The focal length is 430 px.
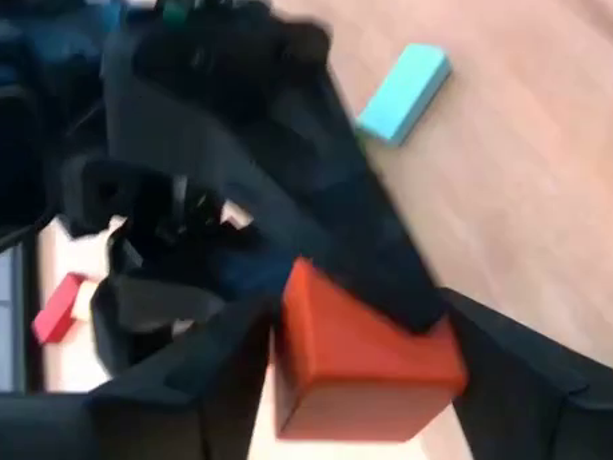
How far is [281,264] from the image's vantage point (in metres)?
0.133

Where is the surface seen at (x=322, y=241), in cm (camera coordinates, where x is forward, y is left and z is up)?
(8.4, -0.3, -0.2)

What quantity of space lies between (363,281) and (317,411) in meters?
0.026

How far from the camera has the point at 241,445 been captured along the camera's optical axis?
0.245 feet

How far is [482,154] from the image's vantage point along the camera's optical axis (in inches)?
9.50

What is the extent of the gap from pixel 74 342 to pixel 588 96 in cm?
41.9

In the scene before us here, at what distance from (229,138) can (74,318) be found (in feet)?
1.195

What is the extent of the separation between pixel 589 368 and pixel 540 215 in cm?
17.4

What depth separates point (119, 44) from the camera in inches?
3.28

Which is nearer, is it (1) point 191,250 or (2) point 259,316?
(2) point 259,316

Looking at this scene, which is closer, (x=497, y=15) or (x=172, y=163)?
(x=172, y=163)

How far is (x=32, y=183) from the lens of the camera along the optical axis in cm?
12.2

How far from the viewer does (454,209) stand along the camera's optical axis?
240mm

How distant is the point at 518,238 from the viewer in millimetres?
219

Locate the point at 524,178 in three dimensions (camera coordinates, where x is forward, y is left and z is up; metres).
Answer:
(0.226, -0.115, 0.027)

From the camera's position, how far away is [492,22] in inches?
10.27

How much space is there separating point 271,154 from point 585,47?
225mm

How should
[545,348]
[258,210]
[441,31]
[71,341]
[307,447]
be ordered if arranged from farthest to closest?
1. [71,341]
2. [441,31]
3. [307,447]
4. [258,210]
5. [545,348]

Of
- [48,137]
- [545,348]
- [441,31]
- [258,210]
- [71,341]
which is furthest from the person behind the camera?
[71,341]

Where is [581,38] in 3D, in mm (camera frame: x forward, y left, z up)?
(231, -150, 104)

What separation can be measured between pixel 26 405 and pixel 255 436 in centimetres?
25.5

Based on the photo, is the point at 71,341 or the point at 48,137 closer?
the point at 48,137

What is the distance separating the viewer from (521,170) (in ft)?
0.747
